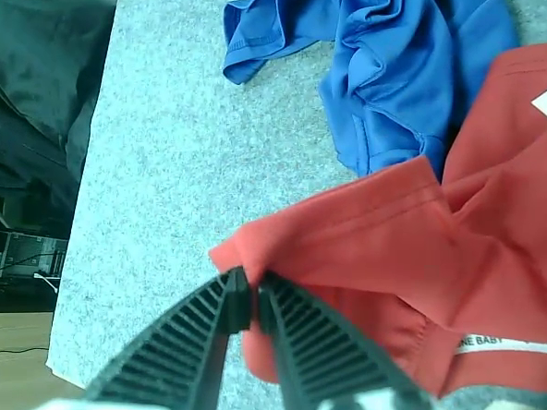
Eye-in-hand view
How distant is the blue shirt @ <398, 67> from the red shirt @ <380, 244>? Reply in plain English.
=> About 14.2 cm.
Looking at this photo, what's the depth of the spot at pixel <415, 146>? Reply in plain English.
=> 24.1 cm from the camera.
between the red shirt @ <380, 244> and the spot at pixel <292, 367> which is further from camera
Reply in plain English.
=> The red shirt @ <380, 244>.
How far off is the blue shirt @ <398, 67> from whoever took this picture? Reply in plain English.
=> Roughly 23.8 cm from the viewpoint.
Along the viewing direction, how far away is the spot at pixel <543, 76>? Reply in plain English.
=> The spot at pixel <543, 76> sits about 22.0 cm away.
